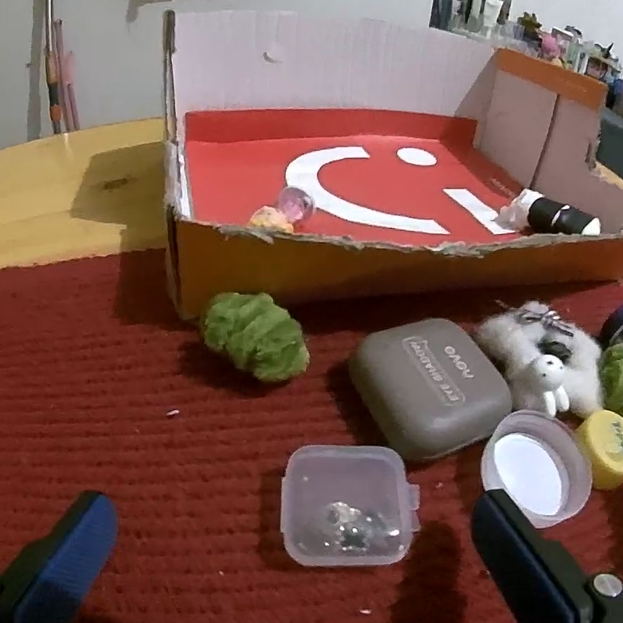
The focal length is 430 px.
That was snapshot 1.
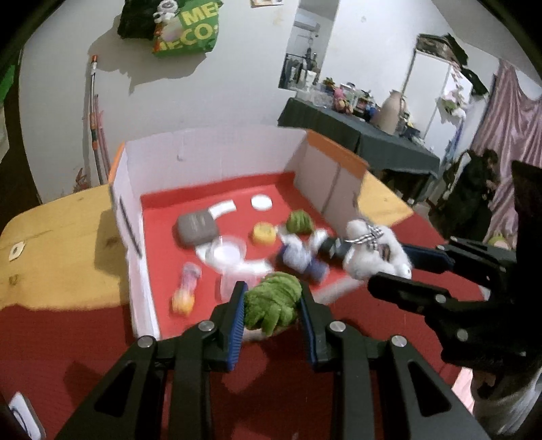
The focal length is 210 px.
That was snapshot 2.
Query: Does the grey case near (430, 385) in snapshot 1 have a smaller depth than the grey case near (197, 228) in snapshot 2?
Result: yep
